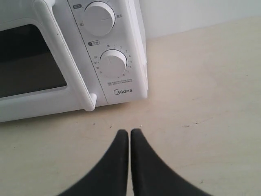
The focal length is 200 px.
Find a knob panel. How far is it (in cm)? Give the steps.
Location: (112, 63)
Edge pixels: (112, 77), (114, 49)
Apparent size = √((114 - 112)² + (77 - 49)²) = 28 px
Actual size ≈ 4.8 cm
Distance from the camera = focal length · actual size / apparent size = 200 · 4.8 / 28 = 34.3 cm
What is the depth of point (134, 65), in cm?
34.6
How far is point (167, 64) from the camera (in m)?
0.51
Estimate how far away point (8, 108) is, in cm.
41.8
